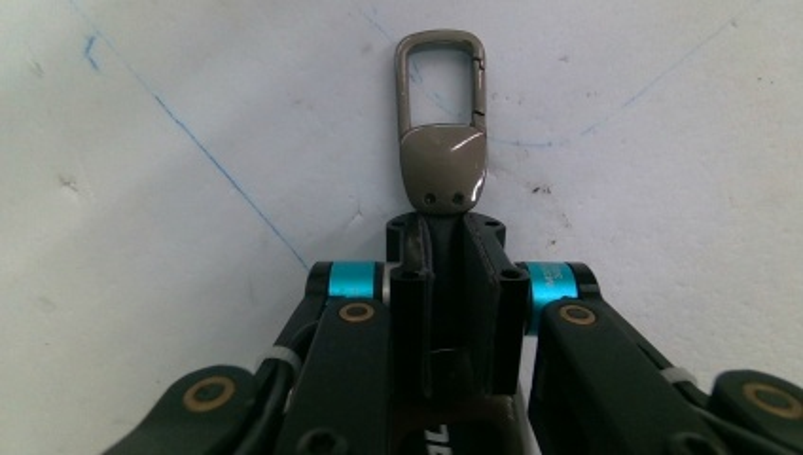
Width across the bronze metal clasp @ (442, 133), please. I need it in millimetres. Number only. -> 21
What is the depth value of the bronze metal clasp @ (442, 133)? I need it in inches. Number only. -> 3.2
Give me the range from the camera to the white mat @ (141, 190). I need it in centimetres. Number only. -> 10.2
